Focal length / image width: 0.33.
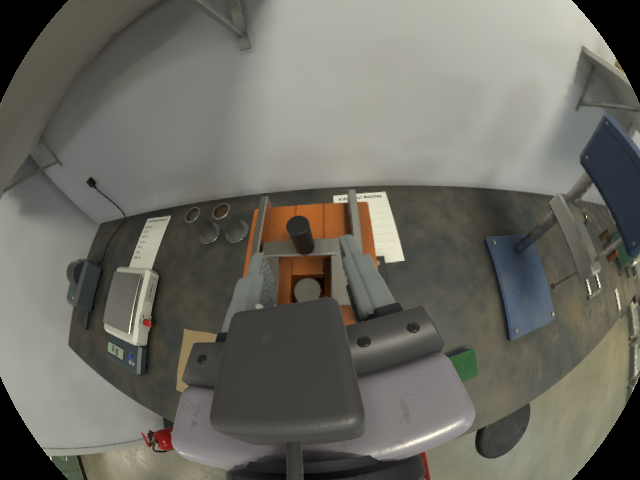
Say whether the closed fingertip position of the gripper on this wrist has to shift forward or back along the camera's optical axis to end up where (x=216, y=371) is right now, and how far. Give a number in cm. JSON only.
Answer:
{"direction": "back", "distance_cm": 9.9}

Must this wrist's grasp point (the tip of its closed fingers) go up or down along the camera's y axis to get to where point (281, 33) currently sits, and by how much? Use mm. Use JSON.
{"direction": "up", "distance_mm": 370}

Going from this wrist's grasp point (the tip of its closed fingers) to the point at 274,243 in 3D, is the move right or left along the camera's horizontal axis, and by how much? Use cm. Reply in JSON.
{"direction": "left", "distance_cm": 4.0}

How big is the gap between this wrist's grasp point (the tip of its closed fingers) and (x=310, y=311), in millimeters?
107

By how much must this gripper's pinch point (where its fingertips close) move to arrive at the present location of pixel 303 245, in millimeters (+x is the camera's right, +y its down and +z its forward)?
(-5, -9, 45)

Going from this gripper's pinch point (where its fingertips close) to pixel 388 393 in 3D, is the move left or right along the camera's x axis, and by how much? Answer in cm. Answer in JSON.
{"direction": "right", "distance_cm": 3.0}

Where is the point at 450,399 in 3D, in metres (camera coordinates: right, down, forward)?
(0.035, 0.043, 0.037)

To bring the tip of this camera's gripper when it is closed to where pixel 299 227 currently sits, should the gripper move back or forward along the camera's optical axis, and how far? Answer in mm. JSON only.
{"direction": "forward", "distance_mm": 30}

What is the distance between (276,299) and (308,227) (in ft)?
0.261

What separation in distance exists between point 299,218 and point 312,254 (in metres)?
0.048

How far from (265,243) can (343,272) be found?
9.4cm

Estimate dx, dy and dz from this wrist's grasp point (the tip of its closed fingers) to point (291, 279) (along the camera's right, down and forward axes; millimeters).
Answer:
(-21, 31, 79)

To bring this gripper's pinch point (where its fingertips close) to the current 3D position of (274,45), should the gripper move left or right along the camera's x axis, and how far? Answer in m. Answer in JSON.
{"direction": "left", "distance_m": 0.069}

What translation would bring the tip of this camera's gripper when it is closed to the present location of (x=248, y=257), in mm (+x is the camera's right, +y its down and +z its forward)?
(-78, 7, 94)

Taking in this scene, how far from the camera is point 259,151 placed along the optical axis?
472mm

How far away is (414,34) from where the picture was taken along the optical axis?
215 mm

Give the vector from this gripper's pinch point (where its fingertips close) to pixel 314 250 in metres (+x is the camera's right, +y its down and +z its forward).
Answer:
(0.005, -0.004, 0.067)

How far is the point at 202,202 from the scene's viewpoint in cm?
61.6

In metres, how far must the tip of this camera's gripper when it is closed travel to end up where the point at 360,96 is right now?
0.371

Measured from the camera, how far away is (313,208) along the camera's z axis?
27.9 centimetres
